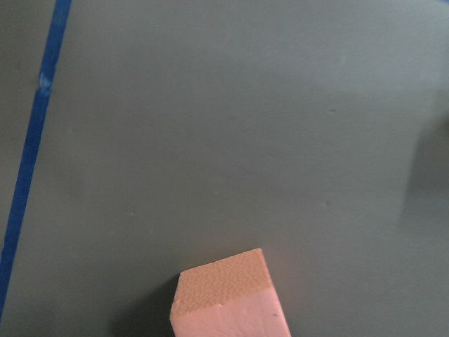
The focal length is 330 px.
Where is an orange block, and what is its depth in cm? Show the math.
Pixel: (225, 298)
Edges: (172, 323), (275, 292)
Size in pixels = sqrt((275 - 172)^2 + (323 - 292)^2) = 108 px
Real size: about 5.8 cm
Distance from the camera = focal length * real size / size in pixels = 330 * 5.8 / 108 = 17.7 cm
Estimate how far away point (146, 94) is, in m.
0.216
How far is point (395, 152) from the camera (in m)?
0.227
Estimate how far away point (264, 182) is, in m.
0.226
